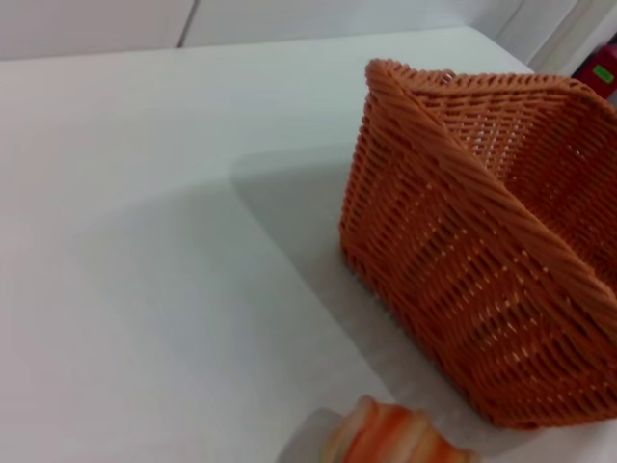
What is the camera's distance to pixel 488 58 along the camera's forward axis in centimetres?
77.3

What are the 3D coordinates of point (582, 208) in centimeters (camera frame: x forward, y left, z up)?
(45.0, -21.3, 1.9)

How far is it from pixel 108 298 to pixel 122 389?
0.132 feet

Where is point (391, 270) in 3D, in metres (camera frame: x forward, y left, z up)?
(0.286, -0.044, -0.018)

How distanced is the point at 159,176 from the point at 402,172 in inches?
4.89

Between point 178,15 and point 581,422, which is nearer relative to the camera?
point 581,422

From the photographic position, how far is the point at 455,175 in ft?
0.755

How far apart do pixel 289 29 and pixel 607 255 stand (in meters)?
0.308

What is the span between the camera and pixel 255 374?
239mm

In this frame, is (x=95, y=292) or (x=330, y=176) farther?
(x=330, y=176)

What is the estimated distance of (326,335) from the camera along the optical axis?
27.3 centimetres

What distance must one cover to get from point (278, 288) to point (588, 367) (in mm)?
134

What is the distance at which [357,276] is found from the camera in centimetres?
31.4

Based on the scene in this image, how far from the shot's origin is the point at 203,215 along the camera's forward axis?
0.965ft

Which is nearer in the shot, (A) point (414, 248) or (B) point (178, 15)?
(A) point (414, 248)

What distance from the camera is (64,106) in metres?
0.305

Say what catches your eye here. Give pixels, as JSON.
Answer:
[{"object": "bread", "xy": [396, 439]}]

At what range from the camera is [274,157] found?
0.362 meters
